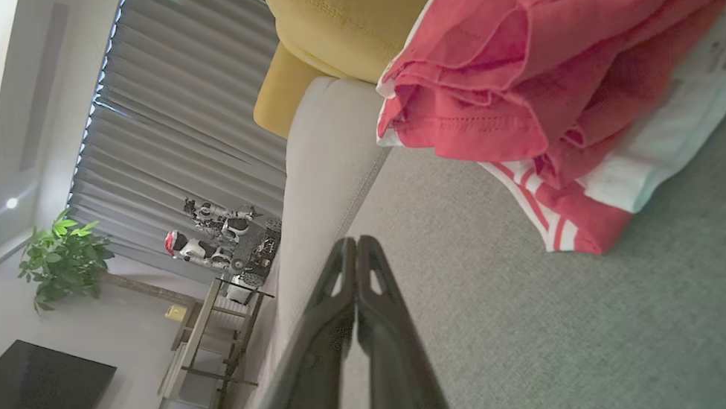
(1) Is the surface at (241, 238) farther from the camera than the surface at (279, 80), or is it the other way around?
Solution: surface at (241, 238)
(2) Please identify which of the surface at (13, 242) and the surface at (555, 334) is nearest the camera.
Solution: surface at (555, 334)
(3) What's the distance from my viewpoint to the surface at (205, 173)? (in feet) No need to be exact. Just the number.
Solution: 12
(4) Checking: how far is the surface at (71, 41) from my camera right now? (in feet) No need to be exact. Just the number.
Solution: 10
